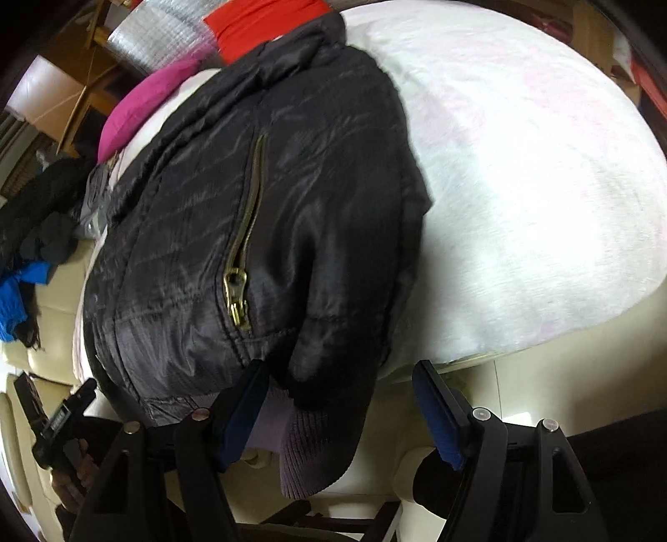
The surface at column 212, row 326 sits 11.3 cm from the camera.
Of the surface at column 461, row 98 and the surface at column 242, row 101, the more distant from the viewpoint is the surface at column 242, row 101.
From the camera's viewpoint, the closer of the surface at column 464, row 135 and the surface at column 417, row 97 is the surface at column 464, row 135.
